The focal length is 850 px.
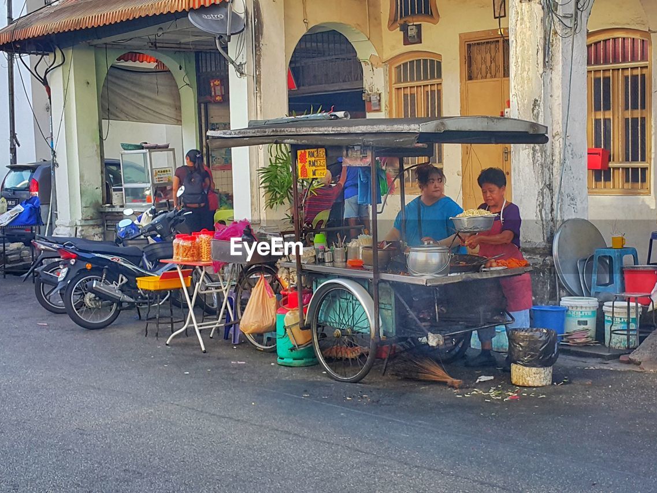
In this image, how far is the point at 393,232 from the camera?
8.03 m

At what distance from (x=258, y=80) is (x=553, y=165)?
453cm

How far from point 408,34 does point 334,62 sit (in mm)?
2497

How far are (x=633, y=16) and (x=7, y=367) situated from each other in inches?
343

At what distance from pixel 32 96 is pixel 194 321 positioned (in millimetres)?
12681

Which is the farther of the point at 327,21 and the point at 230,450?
the point at 327,21

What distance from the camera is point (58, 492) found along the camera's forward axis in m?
4.76

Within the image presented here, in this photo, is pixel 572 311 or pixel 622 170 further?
pixel 622 170

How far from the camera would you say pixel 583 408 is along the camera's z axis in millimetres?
6120

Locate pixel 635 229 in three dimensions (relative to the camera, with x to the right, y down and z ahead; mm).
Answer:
(4062, -229, 11328)

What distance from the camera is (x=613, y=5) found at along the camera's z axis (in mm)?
11327

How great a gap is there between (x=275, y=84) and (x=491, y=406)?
22.6ft

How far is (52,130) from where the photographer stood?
1569 cm

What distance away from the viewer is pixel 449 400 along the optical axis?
6.46 metres

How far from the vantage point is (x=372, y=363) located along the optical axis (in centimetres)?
685

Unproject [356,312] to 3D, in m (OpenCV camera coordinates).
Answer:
(0.23, 0.54, 7.04)

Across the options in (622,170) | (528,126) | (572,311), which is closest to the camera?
(528,126)

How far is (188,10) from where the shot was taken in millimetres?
11638

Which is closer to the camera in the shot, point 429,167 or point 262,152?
point 429,167

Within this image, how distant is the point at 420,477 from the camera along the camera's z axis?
4.84m

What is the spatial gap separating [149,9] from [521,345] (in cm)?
766

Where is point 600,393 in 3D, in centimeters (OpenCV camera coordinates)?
(207, 112, 652)

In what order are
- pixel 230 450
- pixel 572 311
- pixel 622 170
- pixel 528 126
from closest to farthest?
pixel 230 450 → pixel 528 126 → pixel 572 311 → pixel 622 170
